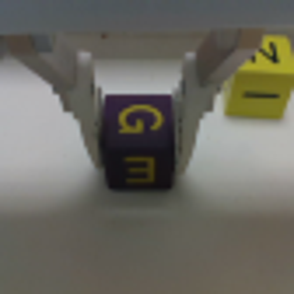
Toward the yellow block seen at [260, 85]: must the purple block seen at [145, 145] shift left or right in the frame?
right

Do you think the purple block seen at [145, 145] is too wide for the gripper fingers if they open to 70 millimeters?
no

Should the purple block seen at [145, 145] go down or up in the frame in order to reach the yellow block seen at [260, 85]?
up

